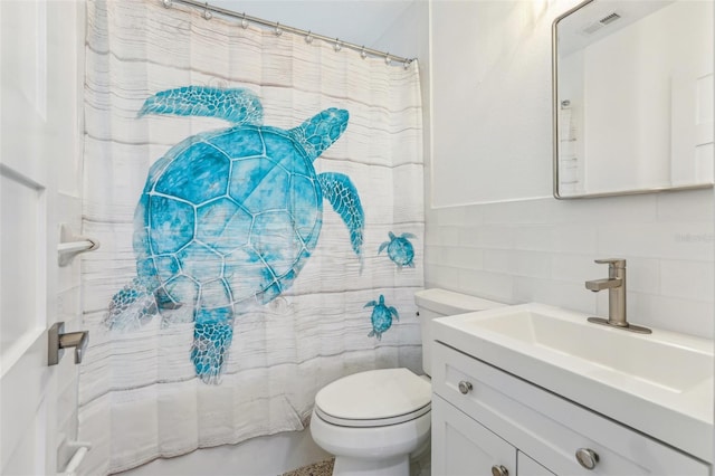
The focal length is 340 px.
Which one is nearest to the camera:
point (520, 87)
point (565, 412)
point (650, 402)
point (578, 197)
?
point (650, 402)

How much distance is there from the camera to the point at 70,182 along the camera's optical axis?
1.11 meters

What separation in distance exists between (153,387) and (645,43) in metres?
1.99

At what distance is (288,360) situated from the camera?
62.1 inches

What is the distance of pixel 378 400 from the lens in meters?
1.31

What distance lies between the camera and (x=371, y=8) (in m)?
1.92

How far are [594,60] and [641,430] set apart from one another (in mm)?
1057

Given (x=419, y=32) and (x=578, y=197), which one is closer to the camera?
(x=578, y=197)

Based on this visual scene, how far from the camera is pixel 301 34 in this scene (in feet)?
5.24

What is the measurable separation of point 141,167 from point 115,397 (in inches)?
34.1

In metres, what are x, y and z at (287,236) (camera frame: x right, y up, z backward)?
(-0.32, 0.01, -1.57)

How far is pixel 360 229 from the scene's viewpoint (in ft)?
5.74

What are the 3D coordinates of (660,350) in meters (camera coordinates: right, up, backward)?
(0.73, -0.27, -0.82)

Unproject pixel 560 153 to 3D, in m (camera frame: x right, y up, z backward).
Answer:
(0.69, 0.29, -1.17)

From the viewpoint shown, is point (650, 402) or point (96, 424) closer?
point (650, 402)

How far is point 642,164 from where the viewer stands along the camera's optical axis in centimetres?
97

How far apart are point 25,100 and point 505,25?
60.5 inches

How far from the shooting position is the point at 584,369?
678 millimetres

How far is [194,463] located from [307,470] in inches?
20.6

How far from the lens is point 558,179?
1.17 meters

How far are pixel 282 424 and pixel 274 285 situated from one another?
0.64 metres

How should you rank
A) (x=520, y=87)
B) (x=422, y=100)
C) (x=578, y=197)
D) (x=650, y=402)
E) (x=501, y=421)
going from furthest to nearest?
(x=422, y=100) > (x=520, y=87) > (x=578, y=197) > (x=501, y=421) > (x=650, y=402)

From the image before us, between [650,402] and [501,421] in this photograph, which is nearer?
[650,402]
